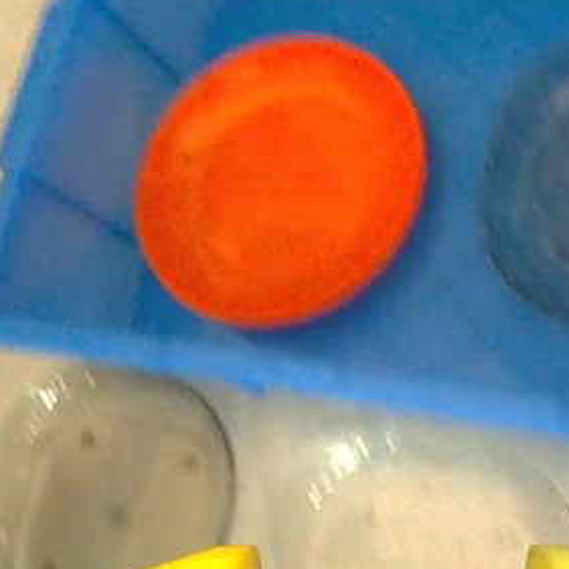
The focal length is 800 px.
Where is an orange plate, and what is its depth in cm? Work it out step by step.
Position in the image: (286, 160)
Opposite edges: (215, 316), (349, 46)
Span in pixels = sqrt((349 - 215)^2 + (316 - 46)^2) = 301 px
Real span ≈ 14.9 cm
Distance = focal length * real span / span in pixels = 800 * 14.9 / 301 = 39.6 cm
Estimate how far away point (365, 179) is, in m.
0.39
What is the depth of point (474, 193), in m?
0.38
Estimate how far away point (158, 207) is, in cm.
40.6
